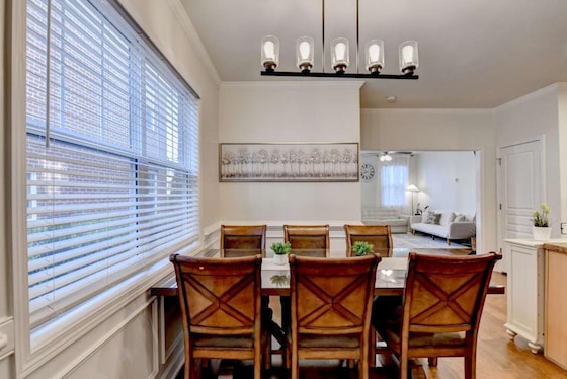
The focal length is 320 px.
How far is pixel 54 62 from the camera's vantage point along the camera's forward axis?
116cm

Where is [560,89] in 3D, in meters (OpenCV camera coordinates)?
(3.50, -1.26, 3.98)

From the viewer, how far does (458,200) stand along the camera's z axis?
823 centimetres

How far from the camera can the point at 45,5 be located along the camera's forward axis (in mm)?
1118

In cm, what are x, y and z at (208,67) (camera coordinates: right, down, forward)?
(-77, -125, 333)

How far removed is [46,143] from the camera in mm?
1101

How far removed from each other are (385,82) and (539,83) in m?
1.97

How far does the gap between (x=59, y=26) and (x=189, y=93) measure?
1.63m

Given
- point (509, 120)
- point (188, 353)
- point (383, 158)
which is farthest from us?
point (383, 158)

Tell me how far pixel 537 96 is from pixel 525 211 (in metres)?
1.59

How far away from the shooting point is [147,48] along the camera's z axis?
6.35ft

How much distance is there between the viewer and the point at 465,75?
365cm

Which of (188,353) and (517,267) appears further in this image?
(517,267)

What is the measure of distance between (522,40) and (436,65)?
747 mm

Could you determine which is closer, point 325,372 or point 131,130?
point 131,130

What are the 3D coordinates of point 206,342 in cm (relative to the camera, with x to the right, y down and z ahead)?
(-41, 81, 167)

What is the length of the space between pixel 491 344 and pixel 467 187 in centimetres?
605

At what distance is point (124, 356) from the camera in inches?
60.6

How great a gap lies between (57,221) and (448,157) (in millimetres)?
9390

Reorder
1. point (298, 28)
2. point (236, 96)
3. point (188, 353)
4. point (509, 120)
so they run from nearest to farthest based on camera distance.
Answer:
point (188, 353)
point (298, 28)
point (236, 96)
point (509, 120)

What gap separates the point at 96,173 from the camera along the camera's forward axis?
142 centimetres

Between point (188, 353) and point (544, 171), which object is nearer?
point (188, 353)

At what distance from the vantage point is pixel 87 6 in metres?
1.39
